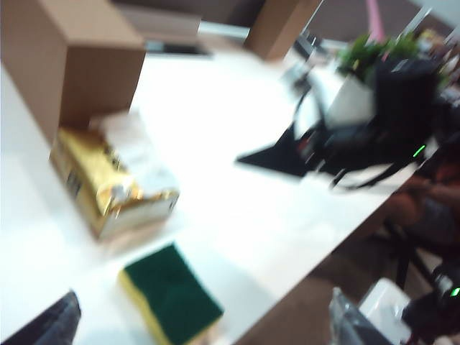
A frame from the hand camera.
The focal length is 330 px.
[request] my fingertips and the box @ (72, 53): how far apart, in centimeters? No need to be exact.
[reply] About 33 cm.
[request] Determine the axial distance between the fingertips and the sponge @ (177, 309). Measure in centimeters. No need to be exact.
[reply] About 16 cm along the axis.
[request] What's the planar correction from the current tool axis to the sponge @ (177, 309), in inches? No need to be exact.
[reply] It's 2 in to the left and 8 in down in the gripper's frame.
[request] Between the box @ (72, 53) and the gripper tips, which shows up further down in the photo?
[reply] In the photo, the gripper tips appear further down.
